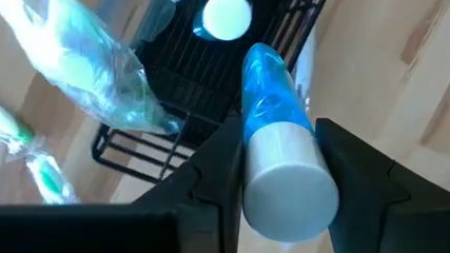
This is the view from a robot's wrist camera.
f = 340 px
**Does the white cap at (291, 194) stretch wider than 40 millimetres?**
no

